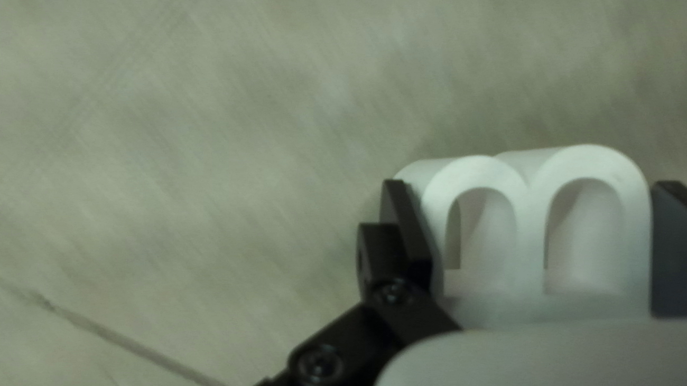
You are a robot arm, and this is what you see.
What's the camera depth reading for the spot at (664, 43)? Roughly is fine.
267 mm.
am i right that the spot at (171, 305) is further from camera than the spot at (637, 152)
No.
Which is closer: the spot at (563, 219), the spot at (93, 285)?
The spot at (563, 219).
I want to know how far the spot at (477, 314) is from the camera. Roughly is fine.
157 mm.
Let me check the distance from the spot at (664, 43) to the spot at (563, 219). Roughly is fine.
141 mm.
